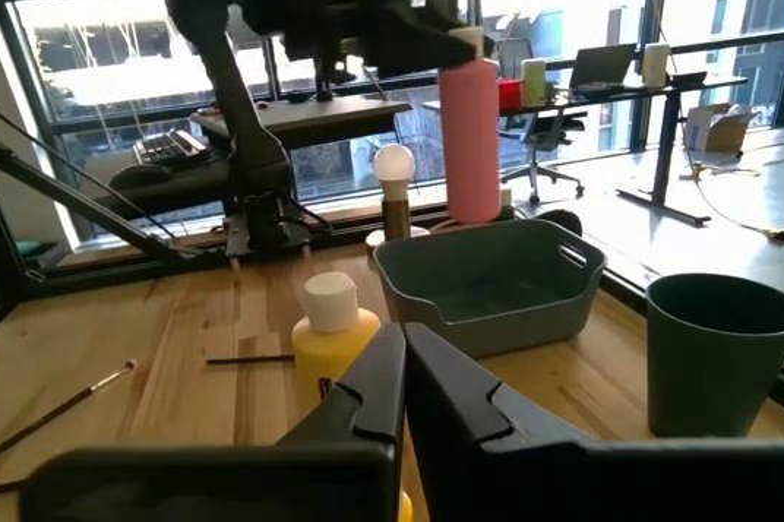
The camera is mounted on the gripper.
Would pushing the small yellow bottle at x=331, y=337 to the left, as seen from the camera, move it toward the pink bottle at x=467, y=81?
Answer:
No
If the gripper swept sideways toward the pink bottle at x=467, y=81, which of its sides, right or left, would the gripper reach first, as seen from the camera?
Answer:
Left
